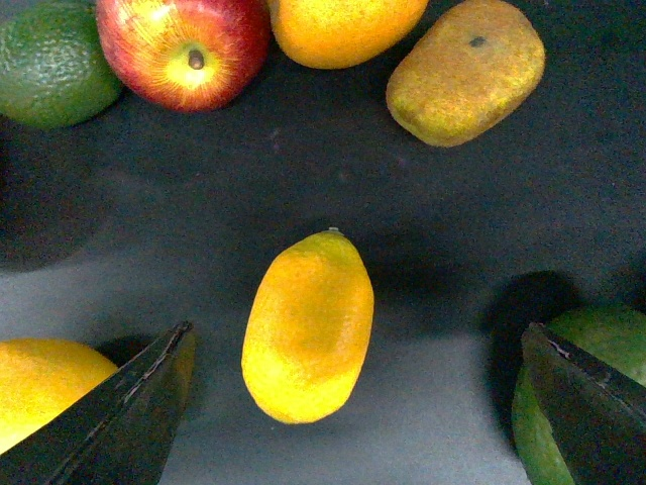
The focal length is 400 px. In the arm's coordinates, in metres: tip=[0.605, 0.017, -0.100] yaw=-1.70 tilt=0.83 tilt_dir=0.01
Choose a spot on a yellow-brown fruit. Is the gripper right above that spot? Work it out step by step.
Yellow-brown fruit: pixel (463, 70)
Spot straight below the gripper: (364, 350)
Gap right in the image ≈ 0.044 m
Gap up in the image ≈ 0.118 m
Image right, in the arm's axes = (cos(yaw), sin(yaw)) = (cos(-1.70), sin(-1.70)) = (-0.129, -0.992)
Image up, in the arm's axes = (-sin(yaw), cos(yaw)) = (0.992, -0.129)
Move = gap right * image right + gap up * image up = 0.044 * (-0.129, -0.992) + 0.118 * (0.992, -0.129) = (0.111, -0.059) m
New position = tip + move = (0.605, 0.017) + (0.111, -0.059) = (0.716, -0.042) m
Distance to move = sqrt(0.111^2 + (-0.059)^2) = 0.126 m
Lined up (within 0.02 m)? 0.126 >= 0.02, so no
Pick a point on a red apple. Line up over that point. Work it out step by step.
Red apple: pixel (184, 51)
Spot straight below the gripper: (364, 350)
Gap right in the image ≈ -0.078 m
Gap up in the image ≈ 0.126 m
Image right, in the arm's axes = (cos(yaw), sin(yaw)) = (cos(-1.70), sin(-1.70)) = (-0.129, -0.992)
Image up, in the arm's axes = (-sin(yaw), cos(yaw)) = (0.992, -0.129)
Move = gap right * image right + gap up * image up = -0.078 * (-0.129, -0.992) + 0.126 * (0.992, -0.129) = (0.135, 0.061) m
New position = tip + move = (0.605, 0.017) + (0.135, 0.061) = (0.740, 0.078) m
Distance to move = sqrt(0.135^2 + 0.061^2) = 0.148 m
Lined up before moving (within 0.02 m)? 0.148 >= 0.02, so no
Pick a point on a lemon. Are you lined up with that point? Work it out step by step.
Lemon: pixel (309, 324)
Spot straight below the gripper: (364, 350)
Gap right in the image ≈ -0.021 m
Gap up in the image ≈ 0.008 m
Image right, in the arm's axes = (cos(yaw), sin(yaw)) = (cos(-1.70), sin(-1.70)) = (-0.129, -0.992)
Image up, in the arm's axes = (-sin(yaw), cos(yaw)) = (0.992, -0.129)
Move = gap right * image right + gap up * image up = -0.021 * (-0.129, -0.992) + 0.008 * (0.992, -0.129) = (0.011, 0.020) m
New position = tip + move = (0.605, 0.017) + (0.011, 0.020) = (0.616, 0.037) m
Distance to move = sqrt(0.011^2 + 0.020^2) = 0.023 m
Lined up (within 0.02 m)? 0.023 >= 0.02, so no
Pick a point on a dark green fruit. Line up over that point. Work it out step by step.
Dark green fruit: pixel (57, 61)
Spot straight below the gripper: (364, 350)
Gap right in the image ≈ -0.151 m
Gap up in the image ≈ 0.137 m
Image right, in the arm's axes = (cos(yaw), sin(yaw)) = (cos(-1.70), sin(-1.70)) = (-0.129, -0.992)
Image up, in the arm's axes = (-sin(yaw), cos(yaw)) = (0.992, -0.129)
Move = gap right * image right + gap up * image up = -0.151 * (-0.129, -0.992) + 0.137 * (0.992, -0.129) = (0.155, 0.132) m
New position = tip + move = (0.605, 0.017) + (0.155, 0.132) = (0.760, 0.149) m
Distance to move = sqrt(0.155^2 + 0.132^2) = 0.204 m
Lined up before moving (within 0.02 m)? 0.204 >= 0.02, so no
